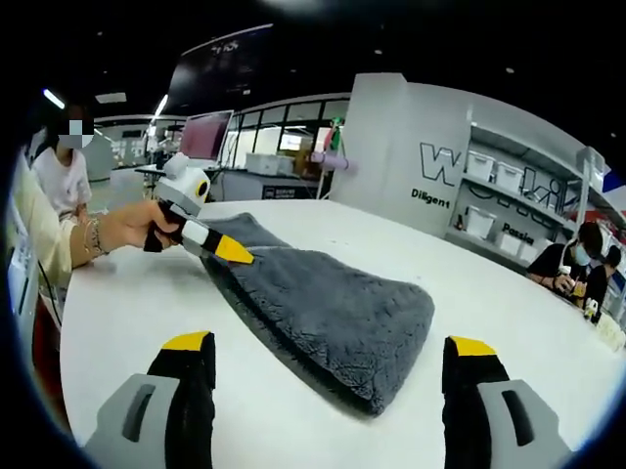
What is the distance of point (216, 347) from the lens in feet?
0.552

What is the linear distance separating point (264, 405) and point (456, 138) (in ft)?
9.393

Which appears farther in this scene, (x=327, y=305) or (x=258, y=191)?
(x=258, y=191)

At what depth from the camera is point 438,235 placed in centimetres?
232.5

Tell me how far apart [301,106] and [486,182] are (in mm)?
3799

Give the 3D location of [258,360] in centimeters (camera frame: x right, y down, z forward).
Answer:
(-6.4, 11.3, 17.0)

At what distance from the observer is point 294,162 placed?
9.051ft

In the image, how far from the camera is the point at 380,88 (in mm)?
2174

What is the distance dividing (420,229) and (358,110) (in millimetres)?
1820

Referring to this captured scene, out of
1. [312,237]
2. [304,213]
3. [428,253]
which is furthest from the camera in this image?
[304,213]

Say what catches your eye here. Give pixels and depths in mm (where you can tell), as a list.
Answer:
- towel (323, 313): 205 mm
- table (117, 323)

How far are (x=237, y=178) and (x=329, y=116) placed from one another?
2206 mm

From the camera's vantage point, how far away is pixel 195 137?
2.350 feet

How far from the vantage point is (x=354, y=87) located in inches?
91.70

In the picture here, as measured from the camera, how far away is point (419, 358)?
7.98 inches

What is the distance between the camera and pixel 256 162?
2.222m

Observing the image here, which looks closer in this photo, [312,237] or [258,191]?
[312,237]

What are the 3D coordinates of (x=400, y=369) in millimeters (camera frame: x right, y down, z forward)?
(67, 111, 148)
